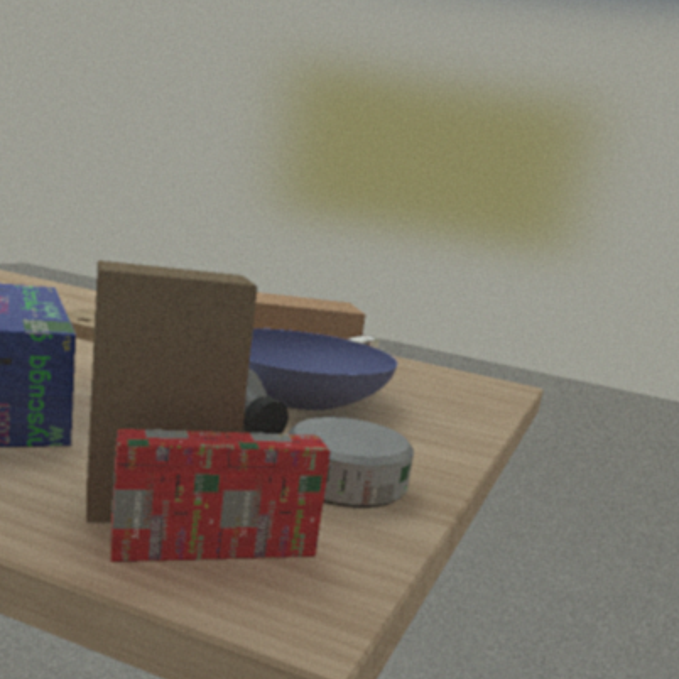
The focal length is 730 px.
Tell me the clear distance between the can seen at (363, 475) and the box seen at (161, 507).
0.048m

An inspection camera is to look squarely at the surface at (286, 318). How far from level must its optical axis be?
0 degrees

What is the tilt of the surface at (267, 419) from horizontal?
89 degrees

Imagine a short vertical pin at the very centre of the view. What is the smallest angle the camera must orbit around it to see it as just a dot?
79 degrees

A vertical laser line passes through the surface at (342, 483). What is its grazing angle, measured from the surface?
0 degrees

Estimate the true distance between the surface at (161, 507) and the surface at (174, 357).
0.079m

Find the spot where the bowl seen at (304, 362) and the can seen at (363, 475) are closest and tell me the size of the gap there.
0.080m

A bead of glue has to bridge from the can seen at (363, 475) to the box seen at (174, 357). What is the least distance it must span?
0.045m

